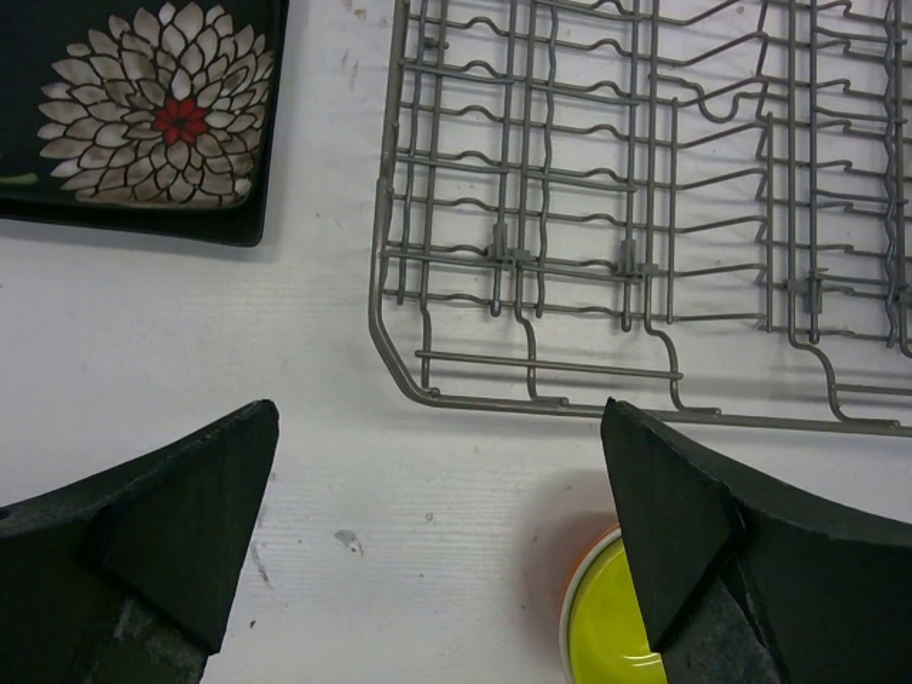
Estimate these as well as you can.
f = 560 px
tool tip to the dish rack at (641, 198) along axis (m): 0.229
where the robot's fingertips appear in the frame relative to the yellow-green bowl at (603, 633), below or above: above
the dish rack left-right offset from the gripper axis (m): right 0.124
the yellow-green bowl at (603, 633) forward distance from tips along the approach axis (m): 0.007
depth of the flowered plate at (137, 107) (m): 0.304
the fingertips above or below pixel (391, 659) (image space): above
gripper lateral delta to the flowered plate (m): left 0.172
